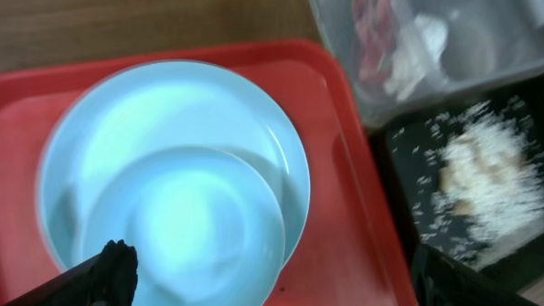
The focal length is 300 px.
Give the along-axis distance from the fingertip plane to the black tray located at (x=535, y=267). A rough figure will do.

The approach depth from the fingertips to the black tray located at (x=535, y=267) is about 6 inches.

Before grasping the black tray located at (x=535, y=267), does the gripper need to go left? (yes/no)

No.

